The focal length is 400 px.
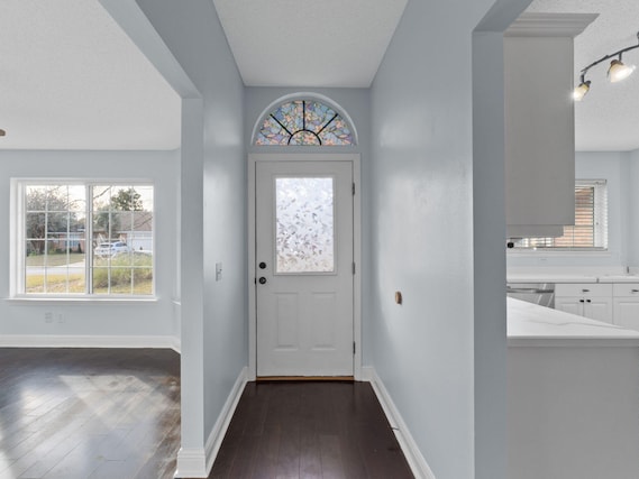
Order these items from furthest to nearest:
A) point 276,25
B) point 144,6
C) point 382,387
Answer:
point 382,387 > point 276,25 > point 144,6

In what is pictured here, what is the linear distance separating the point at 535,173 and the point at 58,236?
5253 mm

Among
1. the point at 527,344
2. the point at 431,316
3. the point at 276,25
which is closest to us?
the point at 527,344

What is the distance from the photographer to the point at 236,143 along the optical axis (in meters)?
3.19

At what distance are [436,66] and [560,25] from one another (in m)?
0.51

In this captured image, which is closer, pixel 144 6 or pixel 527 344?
pixel 144 6

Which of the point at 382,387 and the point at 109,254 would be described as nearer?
the point at 382,387

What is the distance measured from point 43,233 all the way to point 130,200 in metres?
1.20

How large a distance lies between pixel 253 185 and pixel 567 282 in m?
3.50

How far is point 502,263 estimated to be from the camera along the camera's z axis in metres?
1.50

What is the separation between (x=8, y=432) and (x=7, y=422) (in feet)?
0.64

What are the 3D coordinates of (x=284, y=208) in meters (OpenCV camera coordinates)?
(-0.33, -0.29, 3.67)

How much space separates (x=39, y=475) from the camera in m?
2.14

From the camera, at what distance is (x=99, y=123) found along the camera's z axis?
379cm

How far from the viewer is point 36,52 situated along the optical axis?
2.42 metres

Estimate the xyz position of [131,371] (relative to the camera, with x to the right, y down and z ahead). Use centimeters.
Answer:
(-186, 131, 386)

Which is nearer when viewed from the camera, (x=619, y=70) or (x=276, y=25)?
(x=619, y=70)

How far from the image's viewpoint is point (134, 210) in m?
4.86

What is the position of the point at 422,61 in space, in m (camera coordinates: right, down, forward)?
(0.54, -0.94, 2.12)

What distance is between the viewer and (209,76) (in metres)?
2.30

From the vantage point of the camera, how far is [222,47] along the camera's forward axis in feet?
8.69

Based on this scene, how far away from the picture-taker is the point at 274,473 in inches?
85.2

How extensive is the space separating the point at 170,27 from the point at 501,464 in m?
2.16
